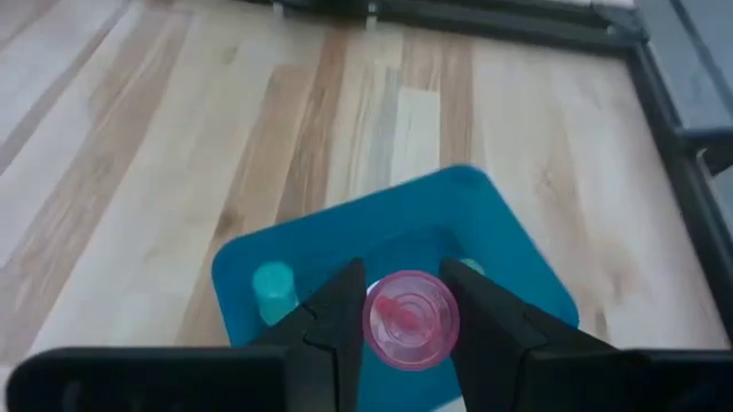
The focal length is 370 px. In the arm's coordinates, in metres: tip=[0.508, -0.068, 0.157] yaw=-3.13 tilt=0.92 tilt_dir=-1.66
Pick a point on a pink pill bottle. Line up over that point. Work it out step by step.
Pink pill bottle: at (409, 318)
Where the gripper would land: (354, 362)
Gap right in the picture ≈ -0.003 m
Gap up in the picture ≈ -0.020 m, after correcting for the viewing angle (in raw pixels, the point is above the landing spot)
Picture right, in the arm's axes = (cos(yaw), sin(yaw)) = (cos(-3.13), sin(-3.13)) = (-1.000, -0.012)
Picture up, in the arm's axes = (-sin(yaw), cos(yaw)) = (0.012, -1.000)
Move = gap right × picture right + gap up × picture up = -0.003 × (-1.000, -0.012) + (-0.020) × (0.012, -1.000) = (0.003, 0.020) m
Goal = tip + move = (0.508, -0.068) + (0.003, 0.020) = (0.511, -0.048) m
Length of the move = √(0.003² + 0.020²) = 0.02022 m
Lined up before moving (within 0.02 m)? 0.02022 ≥ 0.02, so no
